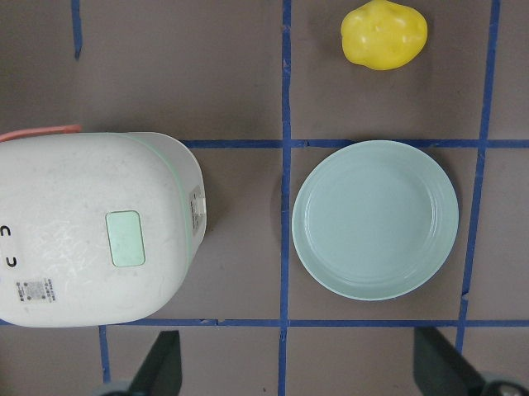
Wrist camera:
> So is the green button seen at 124,226 left of the fingers, or right of them?
left
> Tool frame: the green button seen at 124,226's up/down offset from the tool axis, in metres?
up: 0.023
> Project the fingertip-to-green button seen at 124,226 vector onto the approach axis: how long is it, in metres? Digits only.
0.145
